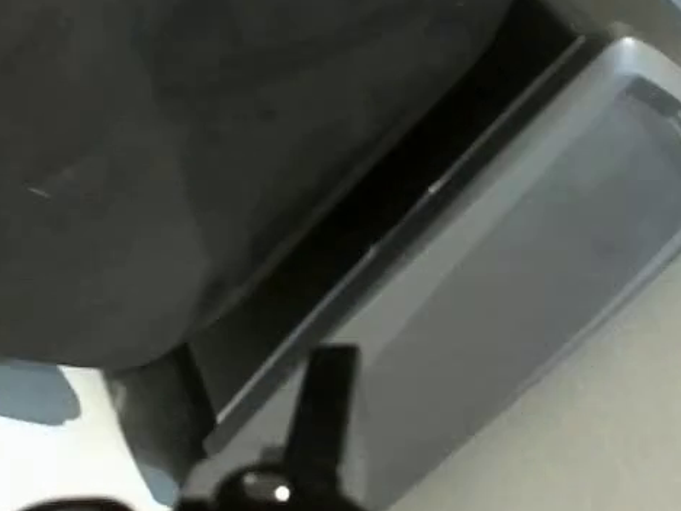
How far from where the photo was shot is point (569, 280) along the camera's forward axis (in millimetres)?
786

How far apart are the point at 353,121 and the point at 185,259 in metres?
0.128

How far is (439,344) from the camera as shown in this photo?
2.506 ft

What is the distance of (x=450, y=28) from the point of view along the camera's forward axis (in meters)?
0.596

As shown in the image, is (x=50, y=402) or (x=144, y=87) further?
(x=50, y=402)

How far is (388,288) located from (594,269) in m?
0.181

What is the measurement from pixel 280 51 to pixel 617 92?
241 mm

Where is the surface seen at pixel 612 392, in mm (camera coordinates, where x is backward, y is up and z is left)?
(-892, -118, -233)

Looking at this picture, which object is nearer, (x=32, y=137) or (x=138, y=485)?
(x=32, y=137)

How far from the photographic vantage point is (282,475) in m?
0.119

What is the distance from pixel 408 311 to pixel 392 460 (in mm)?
165

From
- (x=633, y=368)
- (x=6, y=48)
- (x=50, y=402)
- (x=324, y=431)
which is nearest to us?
(x=324, y=431)

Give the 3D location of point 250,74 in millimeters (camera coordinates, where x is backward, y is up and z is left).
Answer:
(-555, 92, 45)

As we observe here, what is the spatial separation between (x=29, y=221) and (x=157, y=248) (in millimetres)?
76

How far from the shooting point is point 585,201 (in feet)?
2.407

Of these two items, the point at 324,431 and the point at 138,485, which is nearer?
the point at 324,431

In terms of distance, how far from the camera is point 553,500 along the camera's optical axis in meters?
0.889

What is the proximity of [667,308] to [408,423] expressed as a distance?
0.255m

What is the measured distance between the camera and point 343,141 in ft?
2.057

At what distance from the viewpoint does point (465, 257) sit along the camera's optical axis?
0.716 meters

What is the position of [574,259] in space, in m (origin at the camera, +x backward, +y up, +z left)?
(-0.769, -0.003, -0.172)

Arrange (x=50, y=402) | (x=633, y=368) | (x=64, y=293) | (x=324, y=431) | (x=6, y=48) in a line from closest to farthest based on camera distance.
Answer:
(x=324, y=431)
(x=6, y=48)
(x=64, y=293)
(x=50, y=402)
(x=633, y=368)

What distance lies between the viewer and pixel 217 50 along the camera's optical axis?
536 mm
